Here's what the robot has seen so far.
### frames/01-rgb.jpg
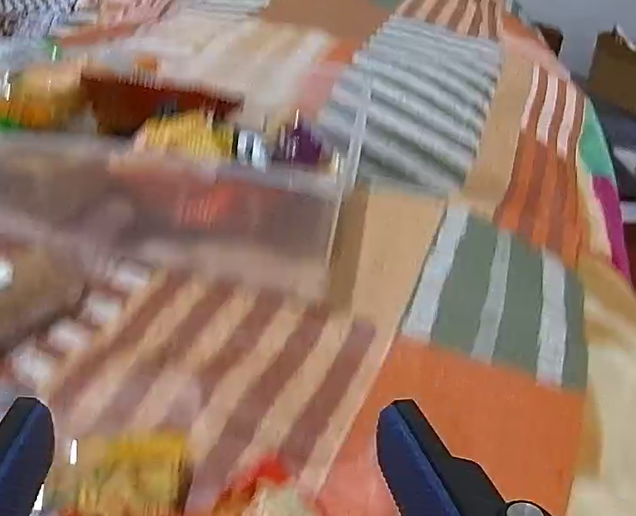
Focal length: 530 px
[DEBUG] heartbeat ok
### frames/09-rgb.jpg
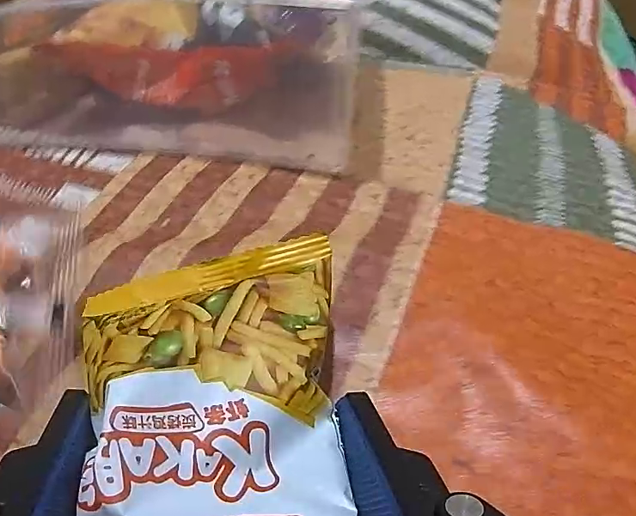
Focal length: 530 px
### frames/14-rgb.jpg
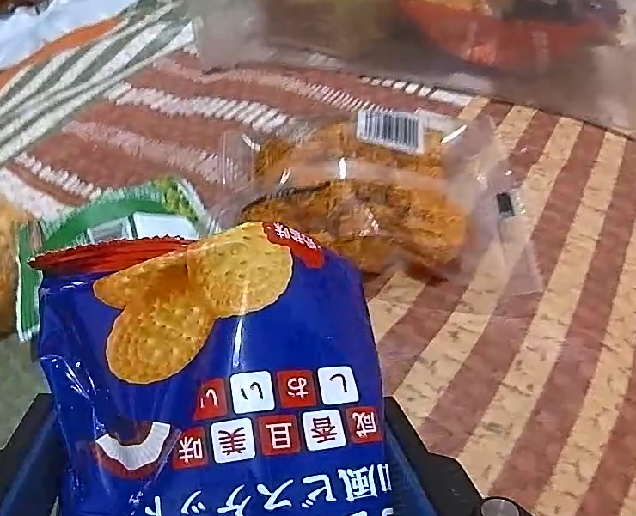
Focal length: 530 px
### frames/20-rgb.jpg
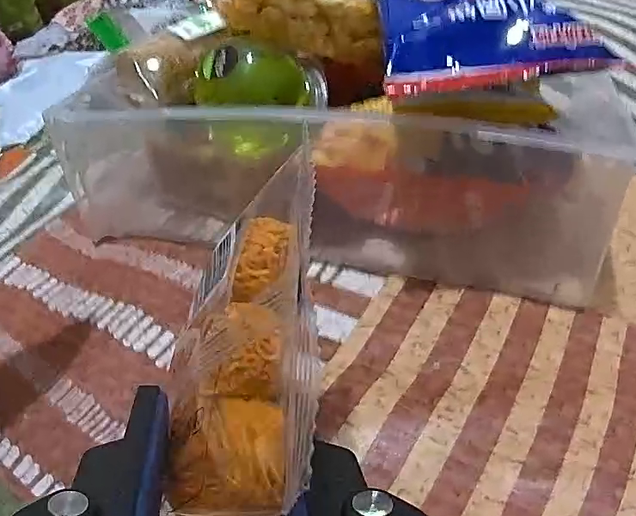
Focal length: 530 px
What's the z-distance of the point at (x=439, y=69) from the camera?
~16.5 centimeters

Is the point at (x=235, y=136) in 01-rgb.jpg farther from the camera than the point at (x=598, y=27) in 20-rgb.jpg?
No

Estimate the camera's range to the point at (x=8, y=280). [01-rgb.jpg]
~21.3 centimeters

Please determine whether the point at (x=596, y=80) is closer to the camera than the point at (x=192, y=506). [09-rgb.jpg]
No

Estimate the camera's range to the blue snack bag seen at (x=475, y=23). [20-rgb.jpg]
~16.7 centimeters

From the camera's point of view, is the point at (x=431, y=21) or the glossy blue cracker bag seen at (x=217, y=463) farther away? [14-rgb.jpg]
The point at (x=431, y=21)

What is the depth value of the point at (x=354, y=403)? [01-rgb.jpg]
~21.9 centimeters

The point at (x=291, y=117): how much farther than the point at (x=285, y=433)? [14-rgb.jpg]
~15.2 centimeters

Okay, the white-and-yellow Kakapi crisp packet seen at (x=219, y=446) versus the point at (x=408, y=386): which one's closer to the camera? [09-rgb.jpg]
The white-and-yellow Kakapi crisp packet seen at (x=219, y=446)

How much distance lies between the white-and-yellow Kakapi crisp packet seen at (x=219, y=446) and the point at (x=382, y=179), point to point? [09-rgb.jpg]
~14.1 centimeters

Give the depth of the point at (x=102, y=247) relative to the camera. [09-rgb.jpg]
~17.0 centimeters

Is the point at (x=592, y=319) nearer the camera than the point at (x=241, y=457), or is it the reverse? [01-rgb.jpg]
The point at (x=241, y=457)

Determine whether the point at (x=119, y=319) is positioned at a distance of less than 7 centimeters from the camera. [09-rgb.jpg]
No

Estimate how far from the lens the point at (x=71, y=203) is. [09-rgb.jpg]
~19.2 centimeters

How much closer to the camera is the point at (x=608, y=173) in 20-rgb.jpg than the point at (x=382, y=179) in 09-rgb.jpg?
5.4 centimeters

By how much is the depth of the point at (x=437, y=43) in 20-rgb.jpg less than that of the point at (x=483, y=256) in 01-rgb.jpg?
13.5 centimeters

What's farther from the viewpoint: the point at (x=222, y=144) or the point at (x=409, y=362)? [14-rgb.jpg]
The point at (x=222, y=144)

